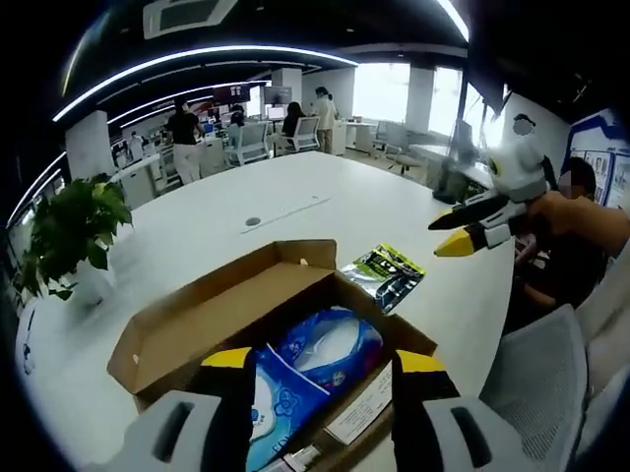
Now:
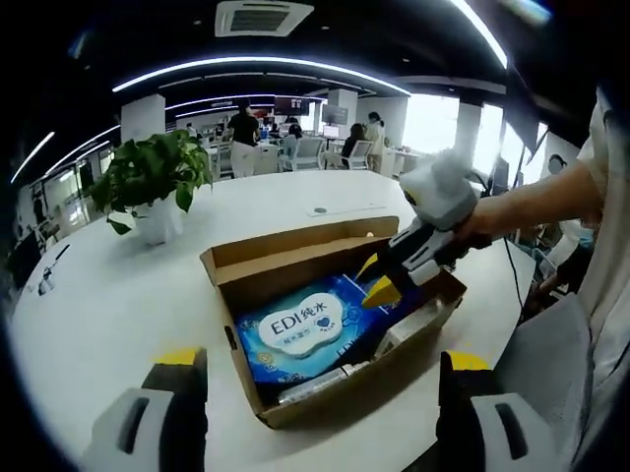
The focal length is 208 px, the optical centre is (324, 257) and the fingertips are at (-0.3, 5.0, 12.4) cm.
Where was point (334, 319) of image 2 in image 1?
[264, 411]
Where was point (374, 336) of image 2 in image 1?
[313, 428]
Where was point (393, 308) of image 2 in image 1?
[335, 385]
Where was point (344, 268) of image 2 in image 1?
[267, 334]
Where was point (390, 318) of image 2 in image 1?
[332, 400]
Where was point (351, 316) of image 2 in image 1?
[284, 402]
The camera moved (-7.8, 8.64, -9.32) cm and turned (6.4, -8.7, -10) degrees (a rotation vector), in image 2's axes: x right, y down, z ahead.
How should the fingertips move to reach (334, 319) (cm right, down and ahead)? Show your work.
In image 1: (264, 411)
Lens distortion: too large to triangulate
Estimated depth ≈ 24.6 cm
Right of the camera ≈ 1.2 cm
Down from the camera ≈ 7.6 cm
Offset = (right, down, depth) − fingertips = (1.2, 7.6, 24.6) − (-0.3, 5.0, 12.4) = (1.5, 2.6, 12.2) cm
Between the fingers? no
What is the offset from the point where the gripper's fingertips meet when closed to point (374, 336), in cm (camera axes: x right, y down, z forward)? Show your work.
In image 1: (313, 428)
Lens distortion: too large to triangulate
Estimated depth ≈ 24.3 cm
Right of the camera ≈ 6.2 cm
Down from the camera ≈ 10.0 cm
Offset = (right, down, depth) − fingertips = (6.2, 10.0, 24.3) − (-0.3, 5.0, 12.4) = (6.5, 5.0, 11.9) cm
Between the fingers? no
